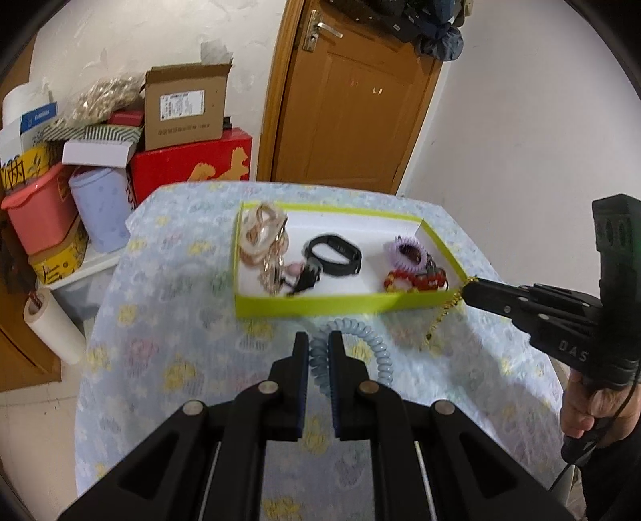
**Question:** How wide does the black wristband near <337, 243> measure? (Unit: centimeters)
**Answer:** roughly 6.9 cm

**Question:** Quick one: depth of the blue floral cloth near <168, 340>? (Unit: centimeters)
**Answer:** roughly 18.1 cm

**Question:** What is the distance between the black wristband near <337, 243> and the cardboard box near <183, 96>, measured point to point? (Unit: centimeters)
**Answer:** roughly 62.7 cm

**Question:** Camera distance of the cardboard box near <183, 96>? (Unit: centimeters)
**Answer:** roughly 47.3 cm

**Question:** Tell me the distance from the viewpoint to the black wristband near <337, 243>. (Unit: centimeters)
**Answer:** roughly 29.8 cm

